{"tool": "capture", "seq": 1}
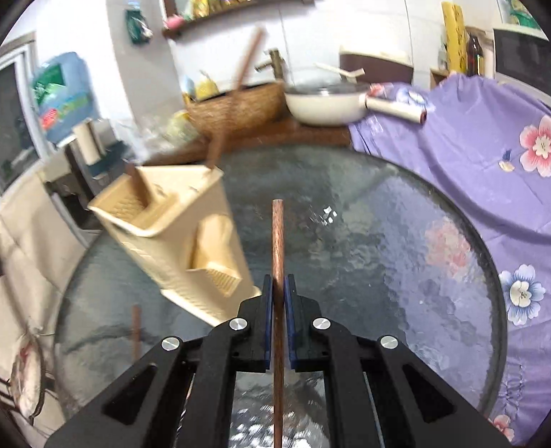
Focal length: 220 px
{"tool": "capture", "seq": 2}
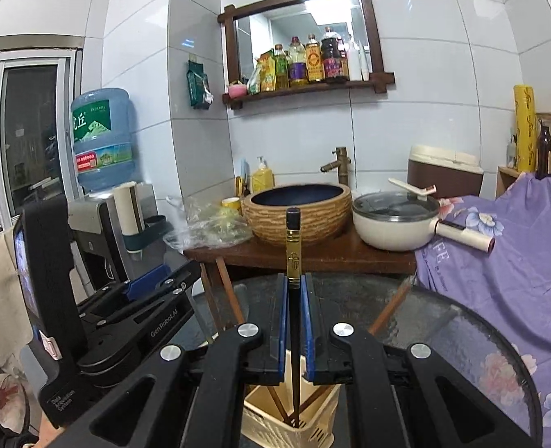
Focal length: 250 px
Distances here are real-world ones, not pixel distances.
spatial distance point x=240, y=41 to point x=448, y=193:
45.7 inches
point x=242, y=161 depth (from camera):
47.6 inches
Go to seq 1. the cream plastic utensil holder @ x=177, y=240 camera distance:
5.0 inches
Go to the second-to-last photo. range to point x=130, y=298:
10.6 inches
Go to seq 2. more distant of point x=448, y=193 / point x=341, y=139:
point x=341, y=139
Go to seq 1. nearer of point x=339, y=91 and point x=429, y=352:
point x=429, y=352
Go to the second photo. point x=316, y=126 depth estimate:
40.8 inches
